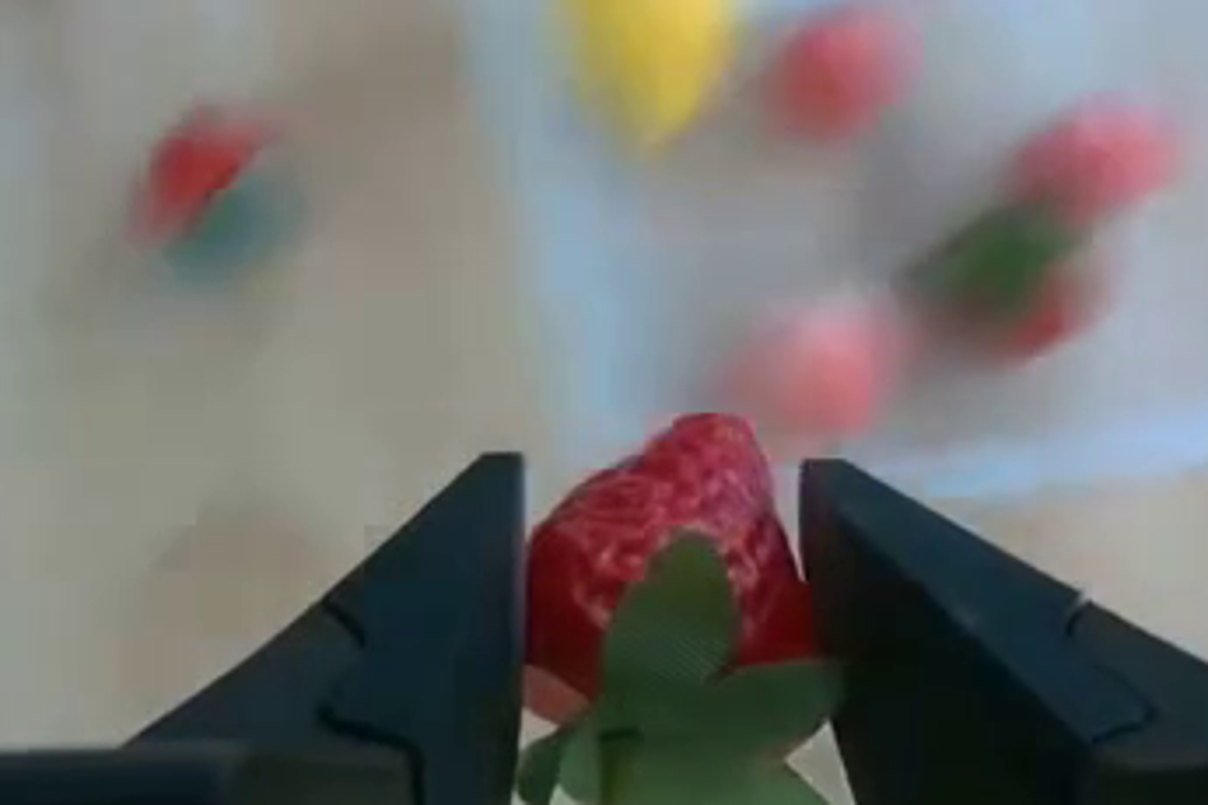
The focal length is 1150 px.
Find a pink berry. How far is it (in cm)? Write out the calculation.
Position in the image: (849, 54)
Opposite edges: (816, 19), (866, 119)
Apparent size = √((866 - 816)² + (119 - 19)²) = 112 px
Physical size ≈ 2.8 cm
Distance = focal length · physical size / apparent size = 1150 · 2.8 / 112 = 28.8 cm
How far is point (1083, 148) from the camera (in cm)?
28.0
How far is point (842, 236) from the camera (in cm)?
27.2
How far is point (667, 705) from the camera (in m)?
0.09
